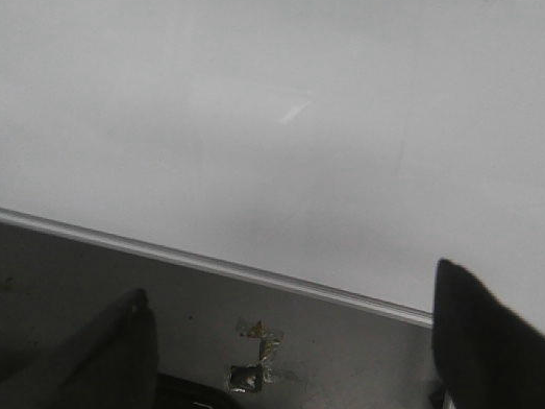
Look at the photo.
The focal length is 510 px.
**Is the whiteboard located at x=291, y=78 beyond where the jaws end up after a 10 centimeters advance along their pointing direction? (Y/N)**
Y

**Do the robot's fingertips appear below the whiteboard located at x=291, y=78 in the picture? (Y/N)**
Y.

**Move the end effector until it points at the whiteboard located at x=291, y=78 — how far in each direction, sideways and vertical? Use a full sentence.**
For a straight-on approach to the whiteboard located at x=291, y=78, shift the end effector 0.2 centimeters to the left and 2.3 centimeters up.

